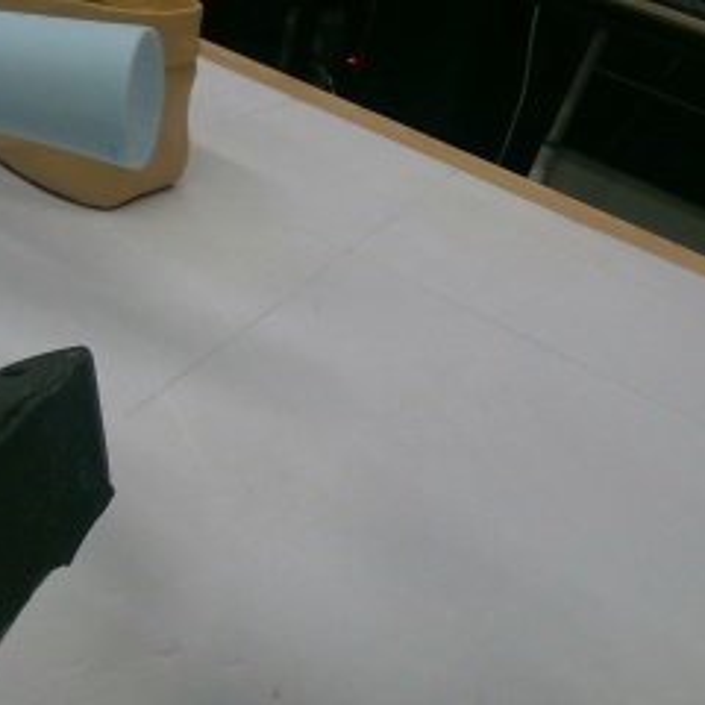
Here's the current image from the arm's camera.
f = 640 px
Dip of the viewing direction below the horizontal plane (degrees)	37°
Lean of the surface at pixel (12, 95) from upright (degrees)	1°
